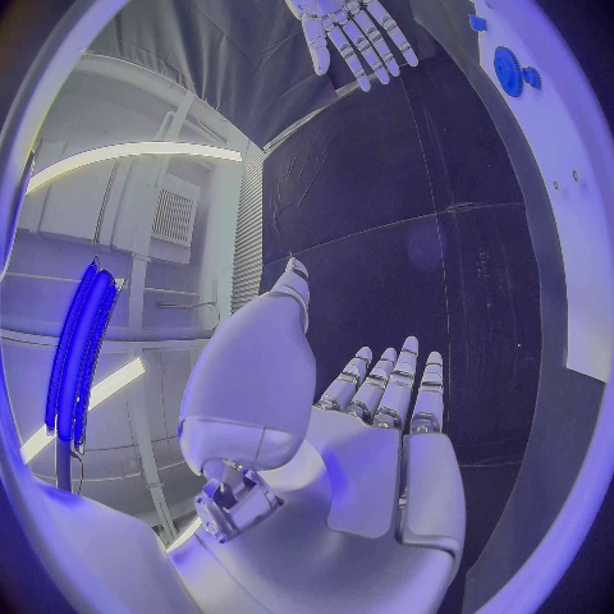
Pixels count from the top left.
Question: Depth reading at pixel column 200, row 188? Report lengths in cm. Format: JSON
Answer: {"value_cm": 176}

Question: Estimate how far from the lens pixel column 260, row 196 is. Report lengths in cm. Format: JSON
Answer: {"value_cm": 121}

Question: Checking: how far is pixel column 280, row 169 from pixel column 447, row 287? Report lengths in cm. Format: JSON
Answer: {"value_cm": 115}

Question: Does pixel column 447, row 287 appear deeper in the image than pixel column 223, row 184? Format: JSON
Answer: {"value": false}

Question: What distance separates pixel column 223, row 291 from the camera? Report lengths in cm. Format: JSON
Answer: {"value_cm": 148}

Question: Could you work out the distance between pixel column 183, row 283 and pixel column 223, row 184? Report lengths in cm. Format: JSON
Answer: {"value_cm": 103}

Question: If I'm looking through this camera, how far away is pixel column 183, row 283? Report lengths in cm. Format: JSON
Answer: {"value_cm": 170}

